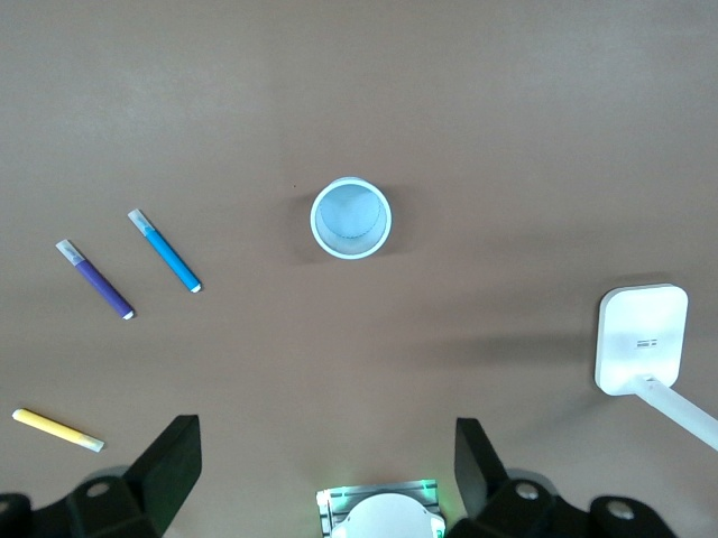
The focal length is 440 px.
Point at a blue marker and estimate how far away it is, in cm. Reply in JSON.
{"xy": [168, 254], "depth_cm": 58.1}
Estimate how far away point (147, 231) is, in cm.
57.3
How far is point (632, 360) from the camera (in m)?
0.634
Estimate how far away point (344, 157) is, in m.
0.559
